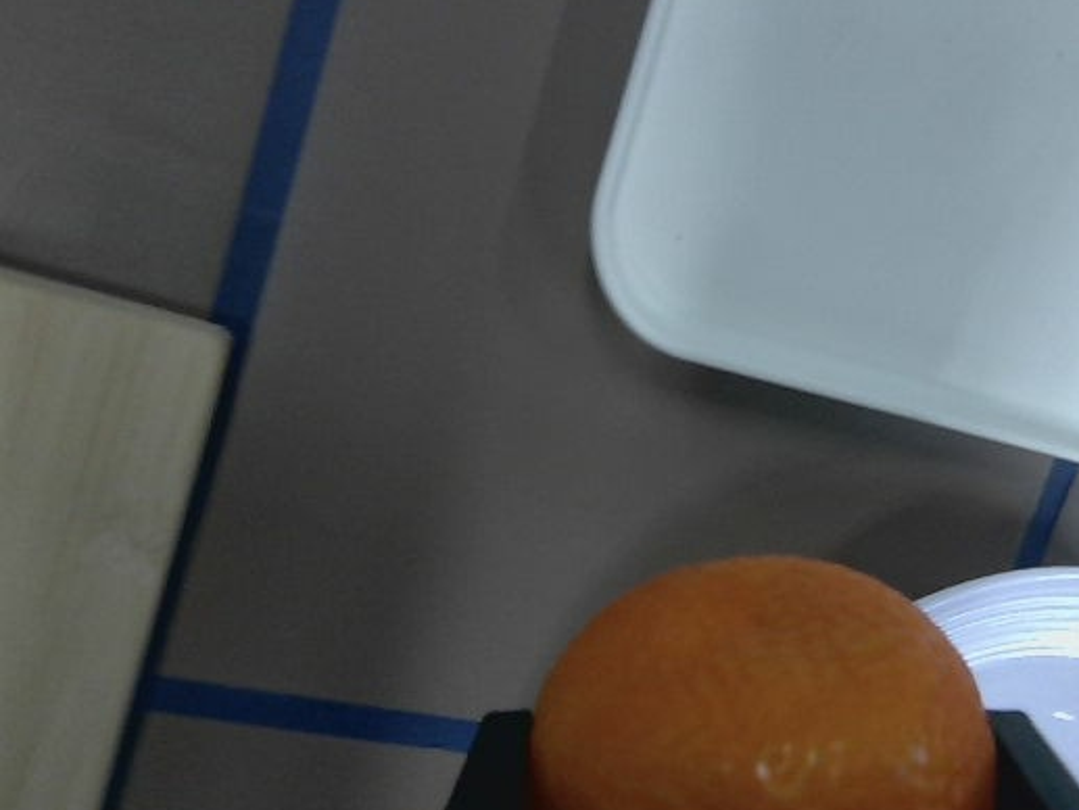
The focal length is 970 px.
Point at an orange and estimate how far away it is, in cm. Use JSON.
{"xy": [762, 735], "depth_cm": 12.1}
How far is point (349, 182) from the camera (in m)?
0.233
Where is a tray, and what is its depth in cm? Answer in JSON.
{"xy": [967, 168], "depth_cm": 27.0}
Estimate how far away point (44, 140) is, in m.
0.215
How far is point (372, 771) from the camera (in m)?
0.266
